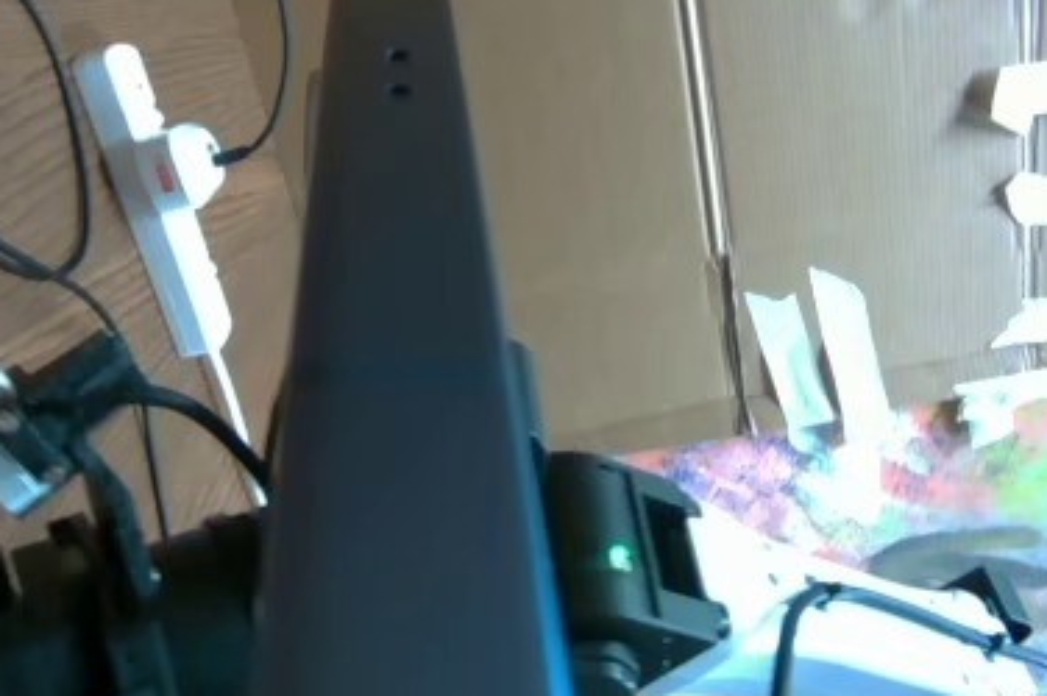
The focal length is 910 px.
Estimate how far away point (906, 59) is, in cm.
86.6
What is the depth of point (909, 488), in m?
1.059
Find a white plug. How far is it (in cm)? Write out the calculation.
Location: (162, 157)
Opposite edges: (122, 45), (228, 335)
Size in pixels = √((228 - 122)² + (335 - 45)²) = 309 px
Physical size ≈ 20.2 cm
Distance = focal length · physical size / size in pixels = 910 · 20.2 / 309 = 59.5 cm
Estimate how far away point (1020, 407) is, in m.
1.012
